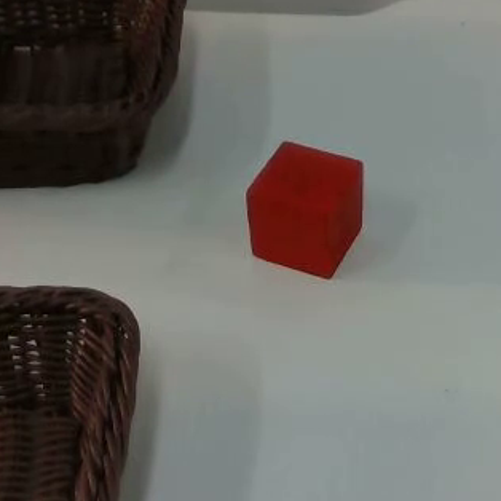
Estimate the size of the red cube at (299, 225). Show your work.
Physical span: about 6.6 cm
Edge pixels: (288, 267), (320, 150)
Span in the image = sqrt((320 - 288)^2 + (267 - 150)^2) = 121 px
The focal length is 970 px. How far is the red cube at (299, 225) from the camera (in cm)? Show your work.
Distance from the camera = focal length * physical span / span in the image = 970 * 6.6 / 121 = 52.9 cm
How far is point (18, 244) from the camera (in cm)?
56.8
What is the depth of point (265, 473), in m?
0.458
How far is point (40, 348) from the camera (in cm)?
45.9
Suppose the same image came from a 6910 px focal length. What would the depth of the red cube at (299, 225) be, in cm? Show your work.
Distance from the camera = focal length * physical span / span in the image = 6910 * 6.6 / 121 = 376.9 cm
